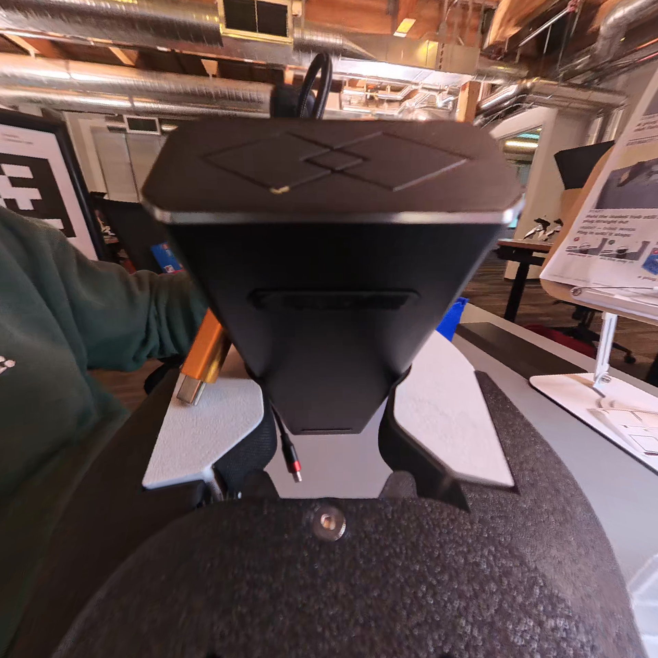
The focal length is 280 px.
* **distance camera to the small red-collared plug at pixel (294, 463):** 225 millimetres
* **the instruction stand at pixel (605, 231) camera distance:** 372 millimetres
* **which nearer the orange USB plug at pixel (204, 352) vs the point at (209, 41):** The orange USB plug at pixel (204, 352)
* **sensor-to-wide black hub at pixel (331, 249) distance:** 40 millimetres
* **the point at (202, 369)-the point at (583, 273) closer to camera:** The point at (202, 369)
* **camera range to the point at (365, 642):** 38 millimetres
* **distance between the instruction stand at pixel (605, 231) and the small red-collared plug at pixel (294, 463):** 490 millimetres
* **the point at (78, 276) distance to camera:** 333 millimetres
